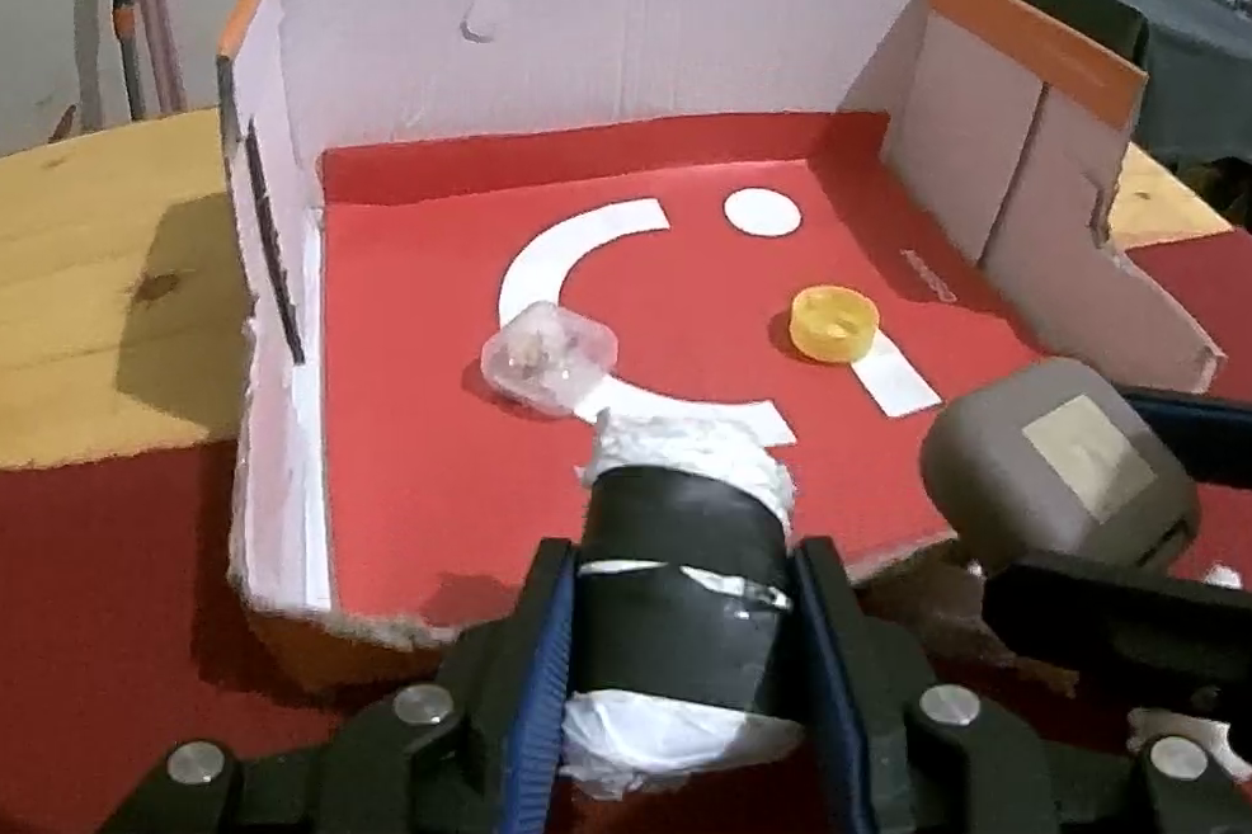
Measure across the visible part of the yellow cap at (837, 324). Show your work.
Real span ≈ 3.1 cm
Edge pixels: (790, 324), (878, 324)
Span in the image = 878 - 790 = 88 px
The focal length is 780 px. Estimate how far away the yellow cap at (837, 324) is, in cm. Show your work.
Distance from the camera = focal length * real span / span in the image = 780 * 3.1 / 88 = 27.5 cm
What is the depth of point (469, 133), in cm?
29.9
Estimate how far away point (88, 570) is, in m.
0.167
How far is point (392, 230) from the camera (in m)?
0.289
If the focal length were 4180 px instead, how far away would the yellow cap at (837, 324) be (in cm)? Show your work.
Distance from the camera = focal length * real span / span in the image = 4180 * 3.1 / 88 = 147.2 cm
